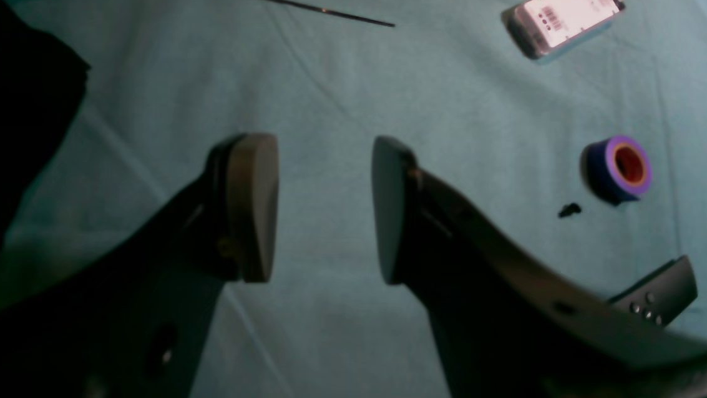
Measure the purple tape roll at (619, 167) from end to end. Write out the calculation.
True size ≈ 5.3 cm
Edge pixels: (615, 136), (622, 200)
Apparent size = √((622 - 615)² + (200 - 136)²) = 64 px
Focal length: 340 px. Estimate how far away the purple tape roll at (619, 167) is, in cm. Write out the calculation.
Distance from the camera = focal length × true size / apparent size = 340 × 5.3 / 64 = 28.2 cm
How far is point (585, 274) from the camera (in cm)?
26.1
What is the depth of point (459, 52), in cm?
27.9
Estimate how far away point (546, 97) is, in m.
0.293
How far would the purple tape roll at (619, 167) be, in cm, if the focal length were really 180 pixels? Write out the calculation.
Distance from the camera = focal length × true size / apparent size = 180 × 5.3 / 64 = 14.9 cm
